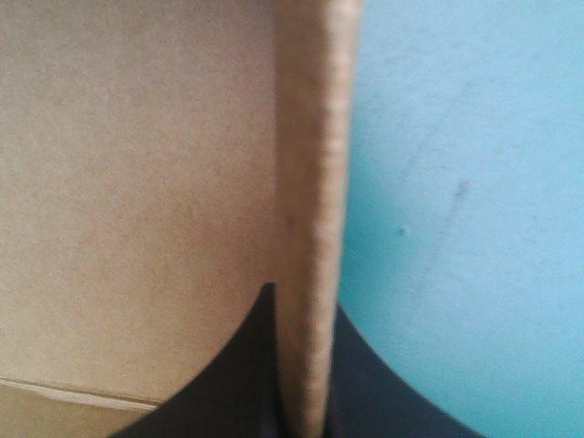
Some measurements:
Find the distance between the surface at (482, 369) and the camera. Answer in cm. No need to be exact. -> 25 cm
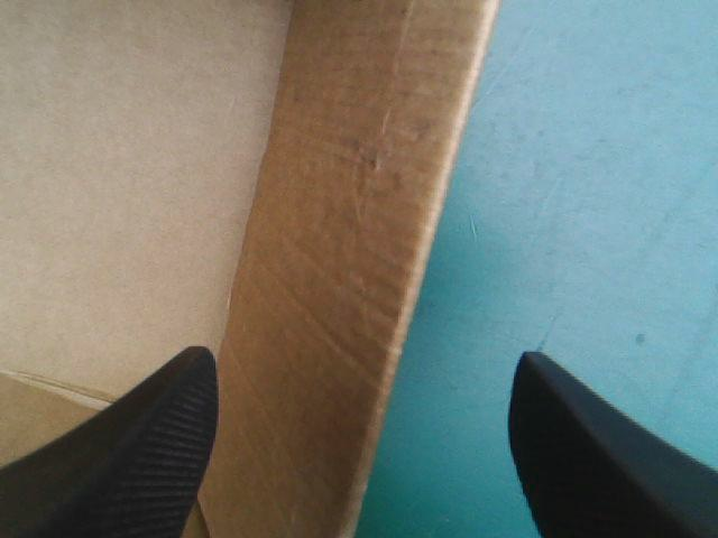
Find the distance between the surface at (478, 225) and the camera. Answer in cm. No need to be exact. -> 21 cm
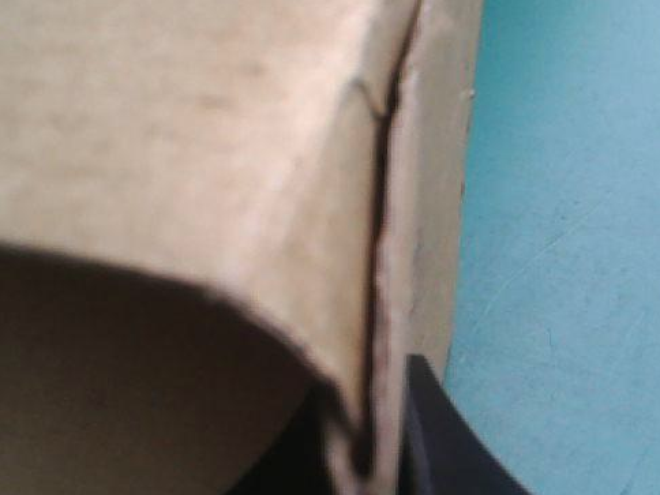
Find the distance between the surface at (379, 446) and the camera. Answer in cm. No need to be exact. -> 9 cm
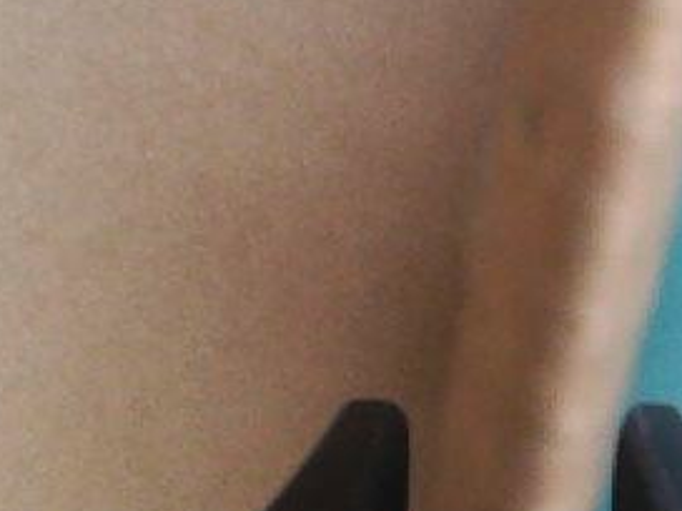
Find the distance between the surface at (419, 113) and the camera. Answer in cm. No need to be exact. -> 14 cm
